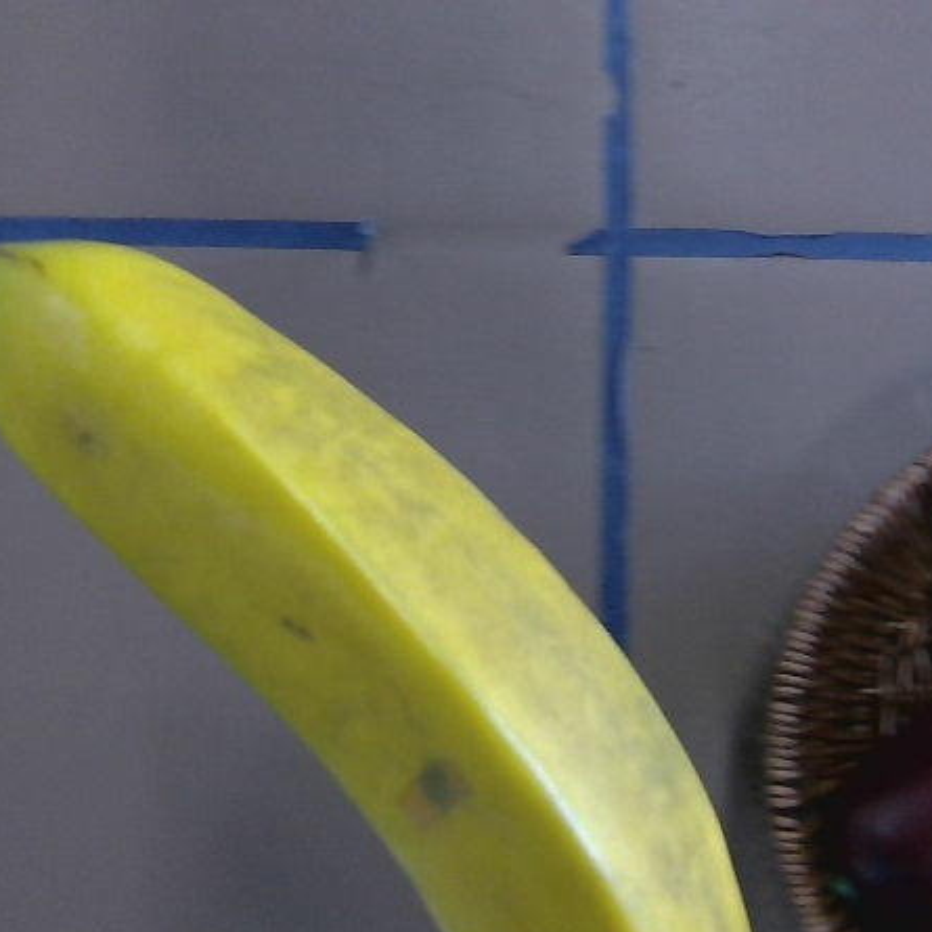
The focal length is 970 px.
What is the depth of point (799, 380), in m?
0.343
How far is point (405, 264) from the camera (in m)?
0.353
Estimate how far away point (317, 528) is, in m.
0.103
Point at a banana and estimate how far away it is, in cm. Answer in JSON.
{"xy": [470, 702], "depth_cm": 10.3}
